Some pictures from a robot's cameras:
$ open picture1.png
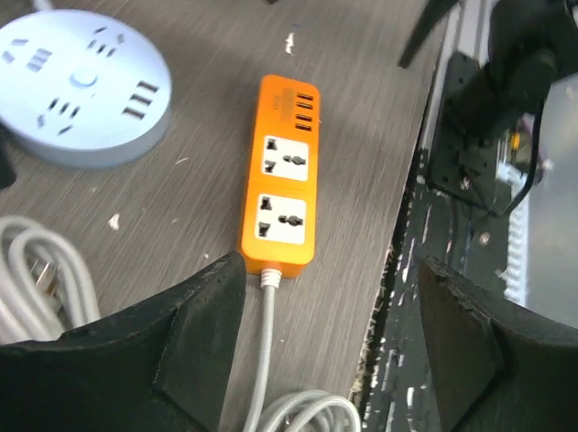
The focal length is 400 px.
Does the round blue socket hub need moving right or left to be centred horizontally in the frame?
right
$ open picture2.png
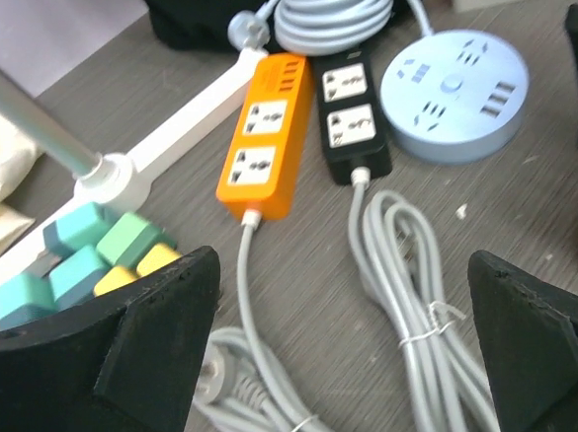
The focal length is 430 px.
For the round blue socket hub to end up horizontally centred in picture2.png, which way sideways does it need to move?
left
